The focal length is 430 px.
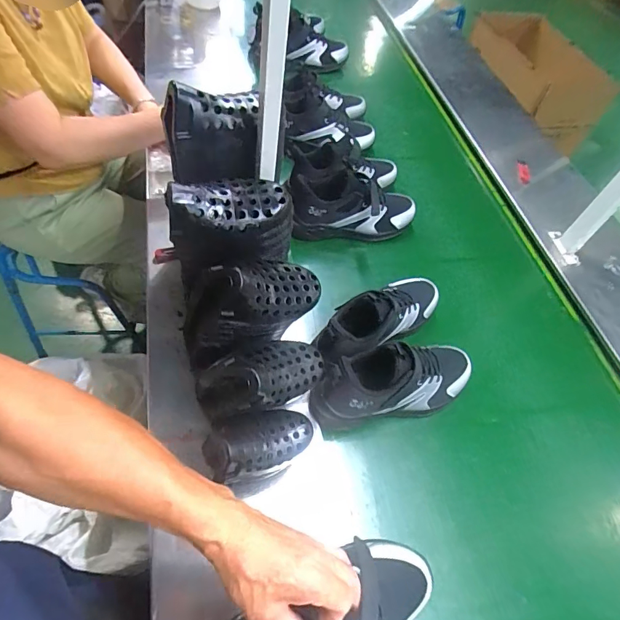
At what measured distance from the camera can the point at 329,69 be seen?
4.059 ft

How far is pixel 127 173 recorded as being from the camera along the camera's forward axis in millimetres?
1025

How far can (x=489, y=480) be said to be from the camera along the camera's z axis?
0.63m

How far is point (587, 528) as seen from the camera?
1.980 ft

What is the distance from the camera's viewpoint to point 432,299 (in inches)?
29.52

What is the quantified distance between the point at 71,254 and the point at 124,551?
2.030ft

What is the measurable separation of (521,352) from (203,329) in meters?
0.58

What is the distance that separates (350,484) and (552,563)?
0.947 ft

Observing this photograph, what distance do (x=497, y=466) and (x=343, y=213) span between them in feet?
1.65

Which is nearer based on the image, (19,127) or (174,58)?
(19,127)

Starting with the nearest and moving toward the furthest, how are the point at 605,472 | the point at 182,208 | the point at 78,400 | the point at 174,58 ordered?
the point at 78,400 → the point at 182,208 → the point at 605,472 → the point at 174,58

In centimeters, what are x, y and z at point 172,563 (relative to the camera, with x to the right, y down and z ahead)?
(-19.5, 35.9, 60.4)

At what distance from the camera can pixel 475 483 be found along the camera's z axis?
0.62 metres

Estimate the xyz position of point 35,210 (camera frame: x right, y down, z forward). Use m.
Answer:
(-0.565, -0.206, 0.876)

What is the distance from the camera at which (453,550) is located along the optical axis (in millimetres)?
574

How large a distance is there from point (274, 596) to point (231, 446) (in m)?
0.17

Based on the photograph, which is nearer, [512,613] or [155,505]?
[155,505]

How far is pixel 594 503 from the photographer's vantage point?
2.034ft

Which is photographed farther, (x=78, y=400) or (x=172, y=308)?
(x=172, y=308)

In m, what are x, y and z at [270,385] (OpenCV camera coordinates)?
(-0.043, 0.082, 0.464)

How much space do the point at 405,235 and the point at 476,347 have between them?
0.876 feet

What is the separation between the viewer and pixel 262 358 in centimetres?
48.6

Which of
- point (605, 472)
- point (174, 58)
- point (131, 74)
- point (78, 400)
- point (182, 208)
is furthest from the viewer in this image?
point (174, 58)
